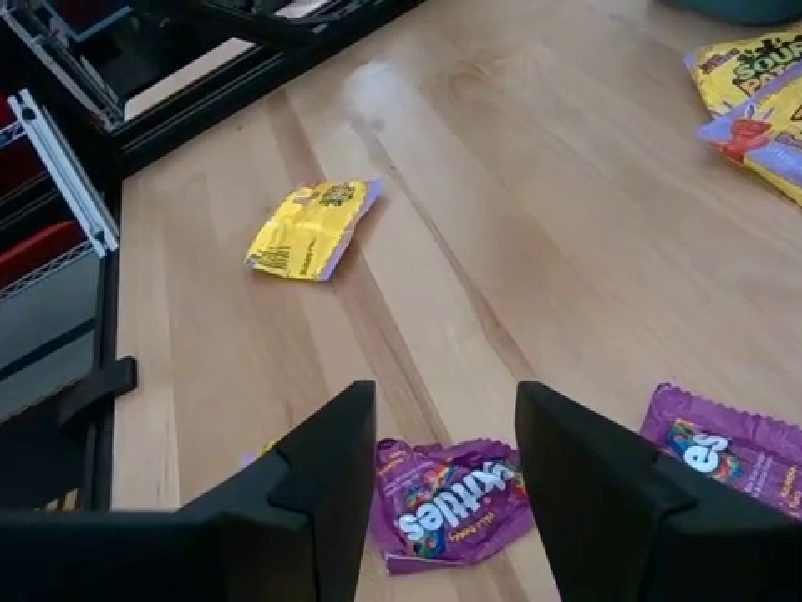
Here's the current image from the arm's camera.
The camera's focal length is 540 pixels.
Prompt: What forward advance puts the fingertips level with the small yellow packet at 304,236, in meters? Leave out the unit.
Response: 0.25

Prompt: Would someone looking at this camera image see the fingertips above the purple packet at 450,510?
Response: yes

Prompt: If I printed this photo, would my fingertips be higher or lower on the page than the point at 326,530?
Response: higher

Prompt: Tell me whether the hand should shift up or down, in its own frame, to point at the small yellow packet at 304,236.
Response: down

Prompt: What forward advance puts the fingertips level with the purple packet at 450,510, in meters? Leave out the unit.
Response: 0.07

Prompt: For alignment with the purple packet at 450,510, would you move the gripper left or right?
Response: right

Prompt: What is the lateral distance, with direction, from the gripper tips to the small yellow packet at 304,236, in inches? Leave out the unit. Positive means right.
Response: -3

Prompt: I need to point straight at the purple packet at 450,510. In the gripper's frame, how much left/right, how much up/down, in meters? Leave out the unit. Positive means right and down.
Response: 0.01, 0.10

